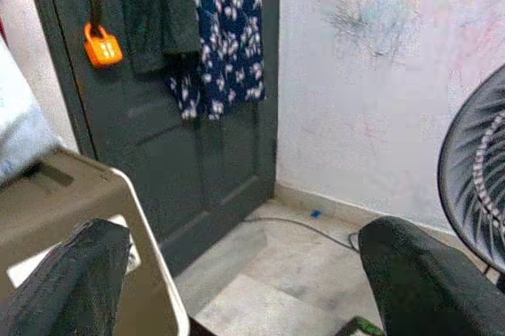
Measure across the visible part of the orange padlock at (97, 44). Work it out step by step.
True size ≈ 6.3 cm
Edge pixels: (85, 49), (115, 38)
Size in pixels = √((115 - 85)² + (49 - 38)²) = 32 px
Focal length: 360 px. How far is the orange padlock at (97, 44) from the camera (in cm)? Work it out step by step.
Distance = focal length · true size / size in pixels = 360 · 6.3 / 32 = 70.9 cm
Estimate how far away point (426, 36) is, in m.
0.967
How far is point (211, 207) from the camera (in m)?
1.193
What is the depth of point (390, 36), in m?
1.017
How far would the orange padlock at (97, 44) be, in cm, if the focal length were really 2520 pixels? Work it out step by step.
Distance = focal length · true size / size in pixels = 2520 · 6.3 / 32 = 496.1 cm
